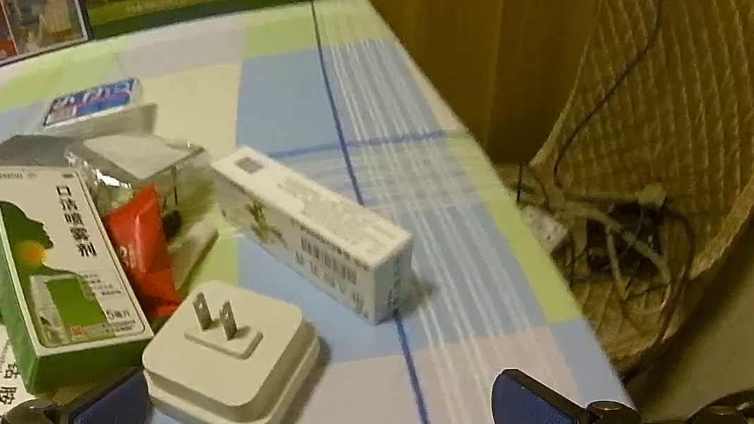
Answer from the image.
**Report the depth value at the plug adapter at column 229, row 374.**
It's about 200 millimetres away.

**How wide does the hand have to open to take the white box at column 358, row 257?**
I'd say 45 millimetres.

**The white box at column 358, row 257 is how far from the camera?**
The white box at column 358, row 257 sits about 228 millimetres away.

